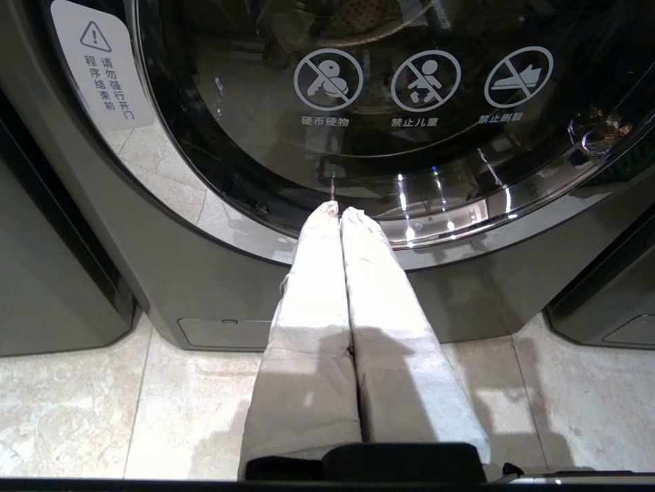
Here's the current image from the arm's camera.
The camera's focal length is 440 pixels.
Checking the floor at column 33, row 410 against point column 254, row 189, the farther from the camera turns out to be the floor at column 33, row 410.
